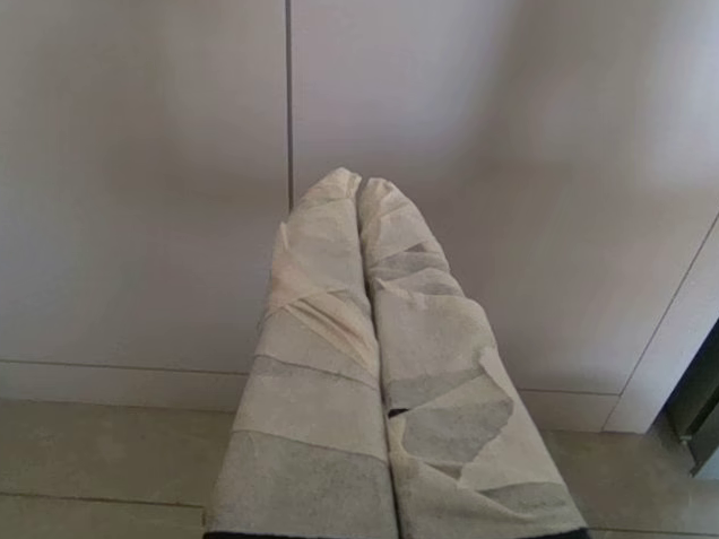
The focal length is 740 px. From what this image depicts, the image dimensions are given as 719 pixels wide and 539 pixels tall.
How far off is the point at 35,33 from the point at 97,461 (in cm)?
63.8

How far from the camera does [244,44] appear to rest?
0.67 metres

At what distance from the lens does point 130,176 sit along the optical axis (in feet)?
2.57

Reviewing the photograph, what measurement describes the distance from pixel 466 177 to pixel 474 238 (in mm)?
92

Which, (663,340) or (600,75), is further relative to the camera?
(663,340)

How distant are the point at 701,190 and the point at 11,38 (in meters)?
0.70

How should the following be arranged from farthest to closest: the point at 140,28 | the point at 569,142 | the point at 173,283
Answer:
1. the point at 173,283
2. the point at 569,142
3. the point at 140,28

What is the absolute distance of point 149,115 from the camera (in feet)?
2.39

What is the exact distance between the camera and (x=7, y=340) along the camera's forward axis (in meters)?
0.98

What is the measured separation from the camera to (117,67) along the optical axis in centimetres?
68.5

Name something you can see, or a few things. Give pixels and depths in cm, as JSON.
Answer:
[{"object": "tiled floor", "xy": [76, 529], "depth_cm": 98.4}]

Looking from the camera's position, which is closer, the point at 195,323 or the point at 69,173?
the point at 69,173

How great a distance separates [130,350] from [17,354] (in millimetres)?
159

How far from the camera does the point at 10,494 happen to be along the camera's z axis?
100.4 centimetres

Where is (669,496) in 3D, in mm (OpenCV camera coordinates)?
(429, 316, 1106)

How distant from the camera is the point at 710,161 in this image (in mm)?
788

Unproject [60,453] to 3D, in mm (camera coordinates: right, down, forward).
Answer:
(-433, 264, 1053)

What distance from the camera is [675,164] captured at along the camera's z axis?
0.79m
